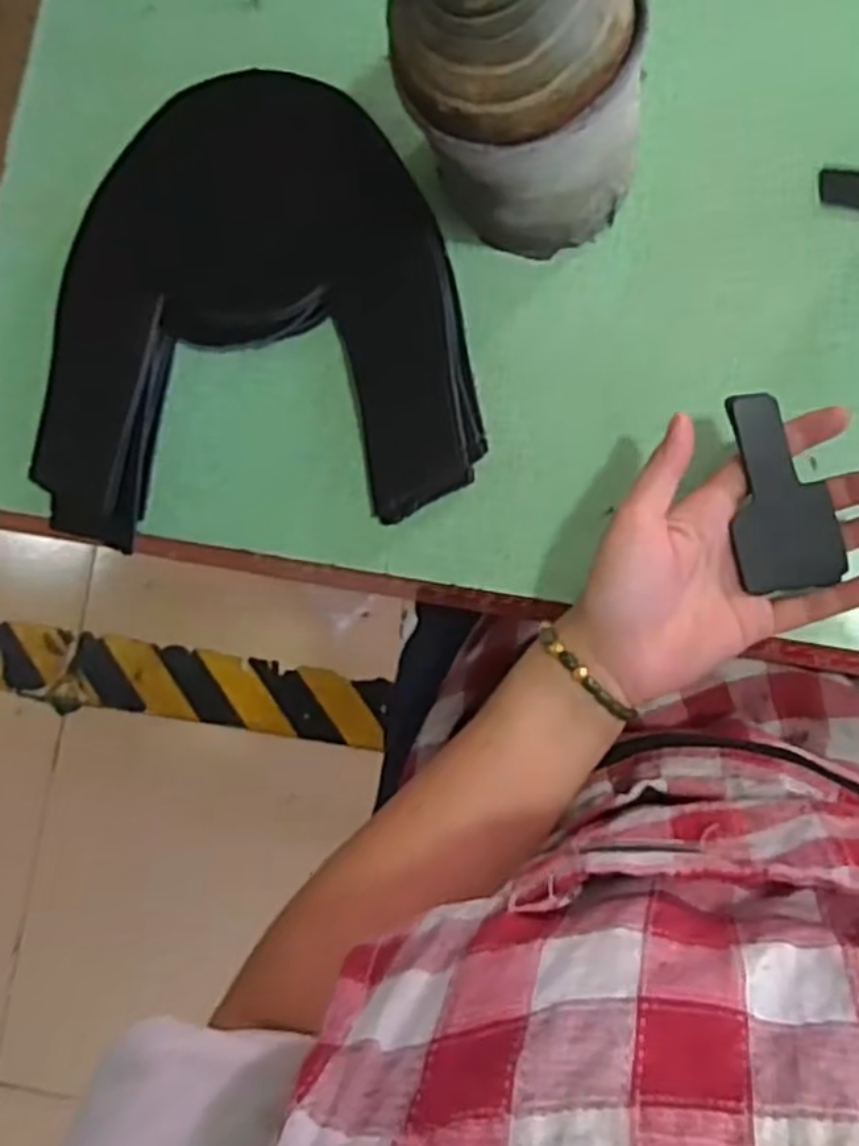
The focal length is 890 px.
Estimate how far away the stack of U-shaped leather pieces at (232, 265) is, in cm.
47.9
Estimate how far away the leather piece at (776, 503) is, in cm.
40.7
